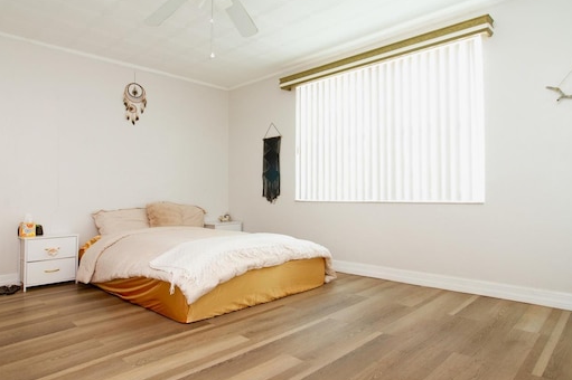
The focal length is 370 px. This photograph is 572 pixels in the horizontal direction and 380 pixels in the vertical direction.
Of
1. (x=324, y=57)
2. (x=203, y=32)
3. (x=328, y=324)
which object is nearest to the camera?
(x=328, y=324)

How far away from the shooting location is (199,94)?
5379 mm

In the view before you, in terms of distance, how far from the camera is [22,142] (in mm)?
3794

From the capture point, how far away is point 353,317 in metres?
2.61

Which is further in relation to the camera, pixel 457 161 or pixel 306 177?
pixel 306 177

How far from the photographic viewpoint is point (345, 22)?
140 inches

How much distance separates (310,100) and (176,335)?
131 inches

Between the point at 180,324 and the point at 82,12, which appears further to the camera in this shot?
the point at 82,12

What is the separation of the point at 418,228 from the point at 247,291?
183 cm

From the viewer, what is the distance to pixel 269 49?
419cm

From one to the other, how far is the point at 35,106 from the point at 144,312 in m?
2.67

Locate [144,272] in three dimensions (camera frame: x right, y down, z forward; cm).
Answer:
(-109, 63, 280)

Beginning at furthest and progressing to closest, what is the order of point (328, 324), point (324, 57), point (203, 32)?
point (324, 57)
point (203, 32)
point (328, 324)

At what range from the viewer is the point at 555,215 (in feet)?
9.36

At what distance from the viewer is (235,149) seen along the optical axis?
5.63m

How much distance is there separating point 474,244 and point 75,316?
10.9 ft

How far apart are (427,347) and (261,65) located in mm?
3802

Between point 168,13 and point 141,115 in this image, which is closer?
point 168,13

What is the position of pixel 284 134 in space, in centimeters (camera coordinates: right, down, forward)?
(-2, -75, 497)

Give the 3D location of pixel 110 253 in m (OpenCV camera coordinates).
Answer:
(-1.65, 0.59, 3.40)

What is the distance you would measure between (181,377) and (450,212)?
2.73 metres

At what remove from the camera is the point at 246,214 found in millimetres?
5429

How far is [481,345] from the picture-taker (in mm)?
2115
